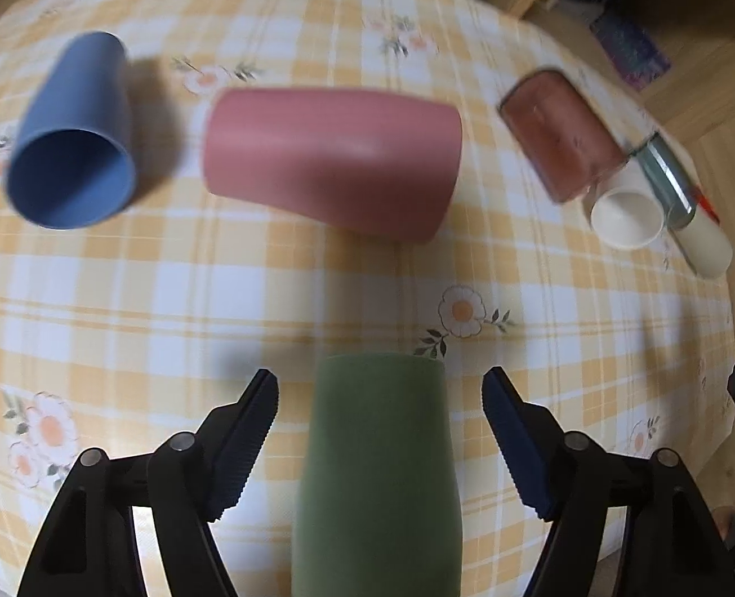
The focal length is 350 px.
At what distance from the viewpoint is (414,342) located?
0.591 feet

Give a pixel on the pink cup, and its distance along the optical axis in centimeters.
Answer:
[333,163], 12.6 centimeters

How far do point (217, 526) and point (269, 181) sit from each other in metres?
0.164

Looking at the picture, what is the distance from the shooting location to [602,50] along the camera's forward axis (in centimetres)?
45.7

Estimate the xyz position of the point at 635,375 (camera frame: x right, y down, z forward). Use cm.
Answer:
(23.2, 7.1, 23.2)

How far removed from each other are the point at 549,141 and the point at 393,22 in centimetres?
17.5

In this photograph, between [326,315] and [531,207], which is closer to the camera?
[326,315]

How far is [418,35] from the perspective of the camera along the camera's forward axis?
0.786 feet

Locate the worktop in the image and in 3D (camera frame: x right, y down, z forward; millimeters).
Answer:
(156, 301), at (-102, 3, 146)

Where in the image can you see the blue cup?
(71, 132)

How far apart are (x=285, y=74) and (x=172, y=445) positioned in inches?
8.76

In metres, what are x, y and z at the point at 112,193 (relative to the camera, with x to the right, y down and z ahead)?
(-0.134, -0.052, 0.139)

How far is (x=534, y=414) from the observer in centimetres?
8.3

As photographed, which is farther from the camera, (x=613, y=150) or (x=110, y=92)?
(x=613, y=150)

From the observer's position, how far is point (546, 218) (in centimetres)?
23.0

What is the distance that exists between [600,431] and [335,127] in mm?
269

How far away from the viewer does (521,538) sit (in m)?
0.174

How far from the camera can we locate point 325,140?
0.123 m

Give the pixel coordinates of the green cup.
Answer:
[381, 487]

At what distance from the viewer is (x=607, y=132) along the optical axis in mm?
187

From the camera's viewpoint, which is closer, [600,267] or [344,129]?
[344,129]
